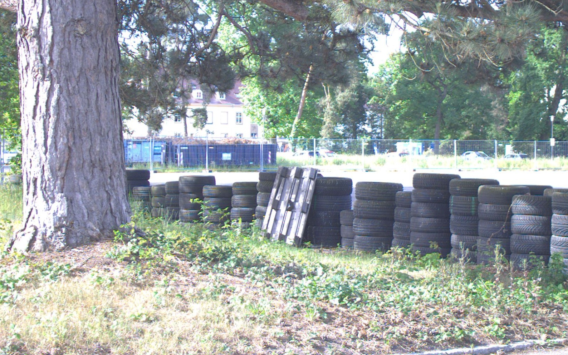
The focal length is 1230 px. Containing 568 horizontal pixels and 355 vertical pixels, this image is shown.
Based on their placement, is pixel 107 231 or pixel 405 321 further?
pixel 107 231

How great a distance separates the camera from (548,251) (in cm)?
1399

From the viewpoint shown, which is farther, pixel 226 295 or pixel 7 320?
pixel 226 295

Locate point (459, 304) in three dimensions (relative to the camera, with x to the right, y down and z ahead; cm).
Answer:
(135, 97, 948)

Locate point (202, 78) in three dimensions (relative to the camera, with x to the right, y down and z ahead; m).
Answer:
(-1.26, -1.52, 18.85)

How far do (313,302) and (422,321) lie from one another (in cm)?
83

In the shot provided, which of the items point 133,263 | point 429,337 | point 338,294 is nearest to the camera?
point 429,337

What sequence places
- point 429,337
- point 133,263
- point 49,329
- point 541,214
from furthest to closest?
1. point 541,214
2. point 133,263
3. point 429,337
4. point 49,329

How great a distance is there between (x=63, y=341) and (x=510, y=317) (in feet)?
11.8

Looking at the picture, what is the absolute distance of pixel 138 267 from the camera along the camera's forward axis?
10264 millimetres

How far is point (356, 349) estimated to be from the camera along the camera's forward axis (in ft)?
27.5

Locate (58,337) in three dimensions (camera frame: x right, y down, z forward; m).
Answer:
(-1.47, 1.03, 7.95)

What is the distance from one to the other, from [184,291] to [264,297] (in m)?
0.65

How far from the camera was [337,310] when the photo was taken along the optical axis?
9253mm

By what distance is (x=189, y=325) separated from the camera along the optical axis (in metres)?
8.55

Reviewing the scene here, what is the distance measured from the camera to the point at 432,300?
31.1 ft

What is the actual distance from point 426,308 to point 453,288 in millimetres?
1562

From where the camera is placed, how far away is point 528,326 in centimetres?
946

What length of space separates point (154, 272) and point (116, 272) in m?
0.36

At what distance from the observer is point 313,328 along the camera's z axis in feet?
28.6

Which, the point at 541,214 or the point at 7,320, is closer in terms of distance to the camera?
the point at 7,320

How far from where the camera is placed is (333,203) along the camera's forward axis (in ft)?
58.6

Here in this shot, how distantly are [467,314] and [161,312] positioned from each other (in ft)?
7.94
